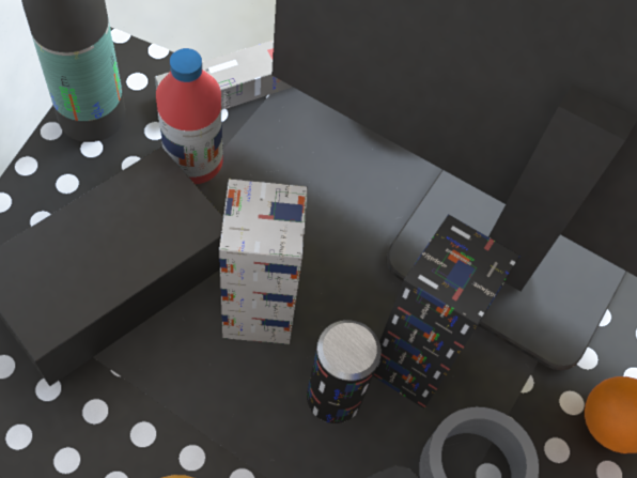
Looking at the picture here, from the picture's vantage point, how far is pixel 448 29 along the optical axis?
71.5 centimetres

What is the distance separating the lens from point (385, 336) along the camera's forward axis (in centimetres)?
76.8

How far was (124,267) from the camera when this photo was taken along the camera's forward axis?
2.661ft

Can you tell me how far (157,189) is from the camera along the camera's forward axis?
0.854 m

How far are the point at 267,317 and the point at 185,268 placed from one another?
0.096m

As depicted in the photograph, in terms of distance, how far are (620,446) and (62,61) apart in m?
0.633

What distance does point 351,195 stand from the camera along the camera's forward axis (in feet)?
3.120

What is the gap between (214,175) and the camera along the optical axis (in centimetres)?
94.6

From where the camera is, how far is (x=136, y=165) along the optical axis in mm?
865

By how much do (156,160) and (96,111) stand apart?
0.331ft

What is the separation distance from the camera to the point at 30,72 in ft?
3.835

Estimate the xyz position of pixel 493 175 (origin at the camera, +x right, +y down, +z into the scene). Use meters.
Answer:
(0.163, -0.059, 0.827)

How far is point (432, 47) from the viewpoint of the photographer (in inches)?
29.18

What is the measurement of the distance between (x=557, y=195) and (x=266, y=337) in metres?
0.302

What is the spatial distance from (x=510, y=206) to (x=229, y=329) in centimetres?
28.8

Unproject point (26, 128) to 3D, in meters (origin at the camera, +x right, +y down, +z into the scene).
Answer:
(-0.413, -0.156, 1.219)

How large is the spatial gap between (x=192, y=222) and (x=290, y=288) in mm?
146

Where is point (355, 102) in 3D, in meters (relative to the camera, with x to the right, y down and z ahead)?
(0.036, -0.134, 0.858)
